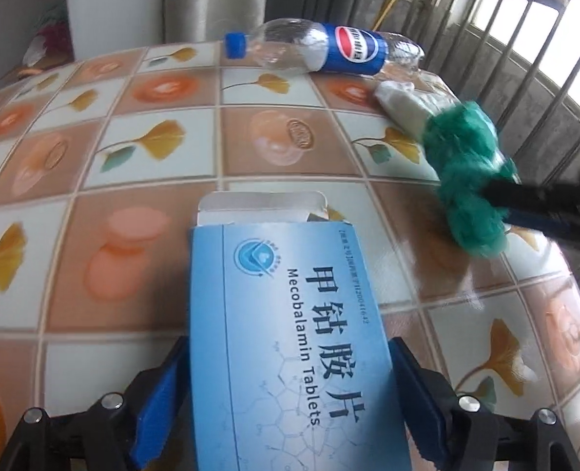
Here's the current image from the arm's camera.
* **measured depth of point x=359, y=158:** 22.0 centimetres.
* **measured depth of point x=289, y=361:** 9.1 centimetres.
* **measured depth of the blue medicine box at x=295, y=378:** 8.7 centimetres.
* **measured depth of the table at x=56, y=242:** 13.7 centimetres.
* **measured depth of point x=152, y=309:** 12.8 centimetres.
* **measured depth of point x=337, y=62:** 28.8 centimetres.
